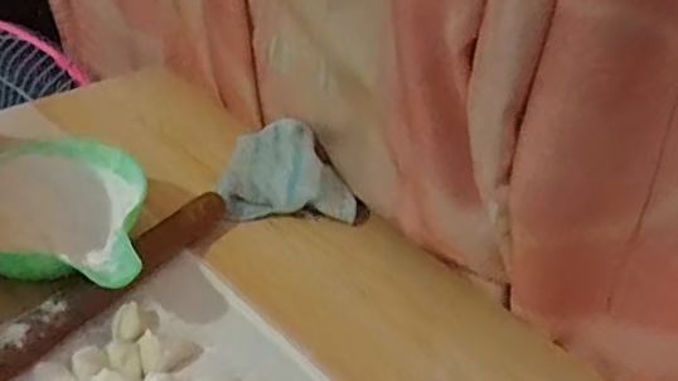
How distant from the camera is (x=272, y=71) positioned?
688 millimetres

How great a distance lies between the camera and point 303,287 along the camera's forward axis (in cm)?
58.6

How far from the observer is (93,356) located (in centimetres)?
48.0

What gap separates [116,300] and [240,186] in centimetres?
15.2

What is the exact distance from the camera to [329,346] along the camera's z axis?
1.757 ft

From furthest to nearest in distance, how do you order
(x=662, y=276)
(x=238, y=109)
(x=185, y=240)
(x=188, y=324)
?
(x=238, y=109)
(x=185, y=240)
(x=188, y=324)
(x=662, y=276)

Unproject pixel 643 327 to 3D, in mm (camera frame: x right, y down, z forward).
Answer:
(212, 95, 498)

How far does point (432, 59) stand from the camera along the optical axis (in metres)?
0.483

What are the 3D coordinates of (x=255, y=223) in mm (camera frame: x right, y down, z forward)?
(-74, 29, 631)

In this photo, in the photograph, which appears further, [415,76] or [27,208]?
[27,208]

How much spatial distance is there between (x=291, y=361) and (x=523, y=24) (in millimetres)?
277

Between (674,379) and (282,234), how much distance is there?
1.072 feet

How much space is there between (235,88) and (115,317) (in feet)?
1.040

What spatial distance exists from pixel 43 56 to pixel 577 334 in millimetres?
683

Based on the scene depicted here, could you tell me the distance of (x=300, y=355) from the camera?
517mm

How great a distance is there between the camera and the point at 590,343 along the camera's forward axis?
0.542 m

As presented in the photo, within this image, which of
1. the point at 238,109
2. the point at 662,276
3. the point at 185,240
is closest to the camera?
the point at 662,276

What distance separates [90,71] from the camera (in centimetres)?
94.1

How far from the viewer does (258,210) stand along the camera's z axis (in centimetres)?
65.4

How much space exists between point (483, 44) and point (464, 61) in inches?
0.78

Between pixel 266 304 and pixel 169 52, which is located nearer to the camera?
pixel 266 304

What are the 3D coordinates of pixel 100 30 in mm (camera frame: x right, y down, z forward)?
(-302, -202, 904)
